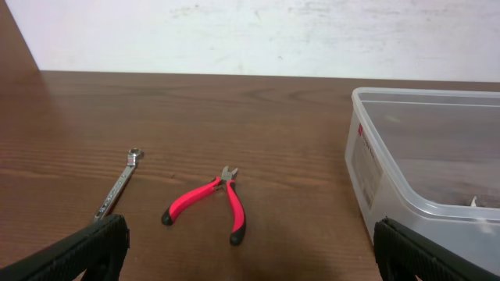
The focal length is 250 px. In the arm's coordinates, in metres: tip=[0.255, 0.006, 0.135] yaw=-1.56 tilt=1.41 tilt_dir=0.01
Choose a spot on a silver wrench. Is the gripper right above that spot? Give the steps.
Silver wrench: pixel (136, 154)
Going straight down, the gripper lands: below the picture
Gap right in the picture ~ -0.157 m
Gap up in the picture ~ 0.210 m
Picture right, in the arm's axes = (cos(yaw), sin(yaw)) = (cos(-1.56), sin(-1.56)) = (0.011, -1.000)
Picture up, in the arm's axes = (-sin(yaw), cos(yaw)) = (1.000, 0.011)
Move = gap right * picture right + gap up * picture up = -0.157 * (0.011, -1.000) + 0.210 * (1.000, 0.011) = (0.208, 0.159) m
New position = tip + move = (0.255, 0.006) + (0.208, 0.159) = (0.463, 0.165) m
Length of the move = sqrt(0.208**2 + 0.159**2) = 0.262 m
Lined up (within 0.02 m)? 0.262 >= 0.02, so no
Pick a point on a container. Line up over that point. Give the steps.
Container: pixel (423, 151)
Going straight down, the gripper lands: below the picture
Gap right in the picture ~ 0.236 m
Gap up in the picture ~ 0.217 m
Picture right, in the arm's axes = (cos(yaw), sin(yaw)) = (cos(-1.56), sin(-1.56)) = (0.011, -1.000)
Picture up, in the arm's axes = (-sin(yaw), cos(yaw)) = (1.000, 0.011)
Move = gap right * picture right + gap up * picture up = 0.236 * (0.011, -1.000) + 0.217 * (1.000, 0.011) = (0.220, -0.234) m
New position = tip + move = (0.255, 0.006) + (0.220, -0.234) = (0.475, -0.228) m
Length of the move = sqrt(0.220**2 + (-0.234)**2) = 0.321 m
Lined up to begin with (within 0.02 m)? 0.321 >= 0.02, so no
